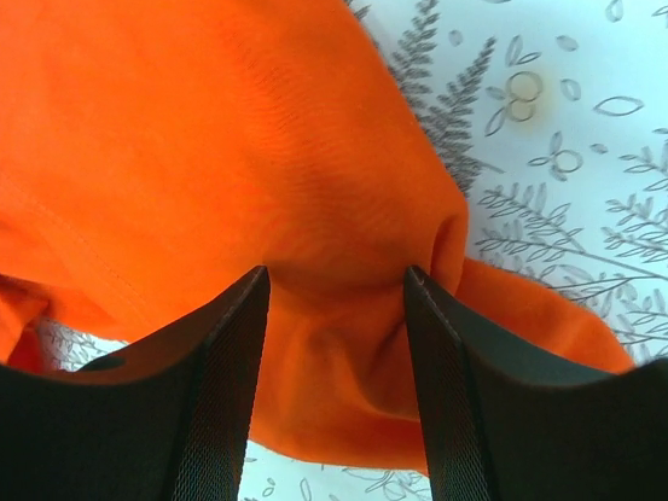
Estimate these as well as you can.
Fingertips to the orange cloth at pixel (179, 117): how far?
about 7.7 cm
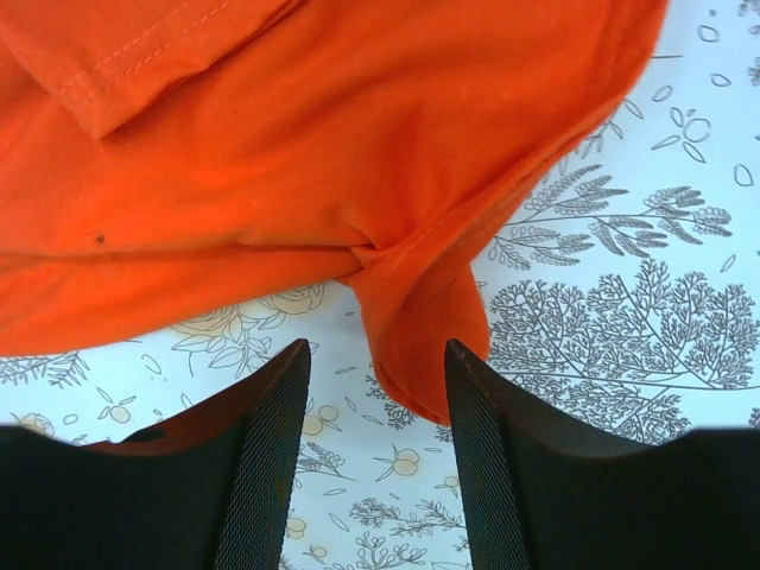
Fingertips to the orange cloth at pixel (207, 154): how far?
about 8.8 cm
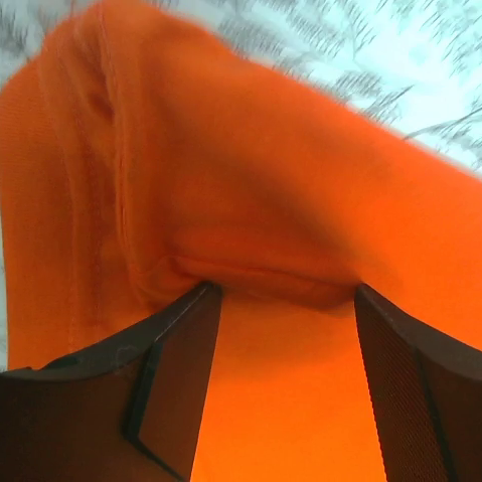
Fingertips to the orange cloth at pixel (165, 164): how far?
about 6.2 cm
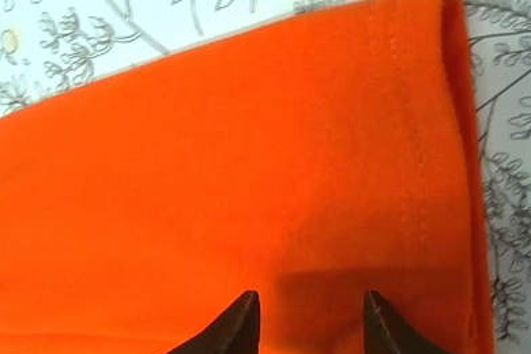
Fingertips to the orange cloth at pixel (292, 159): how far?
about 4.0 cm
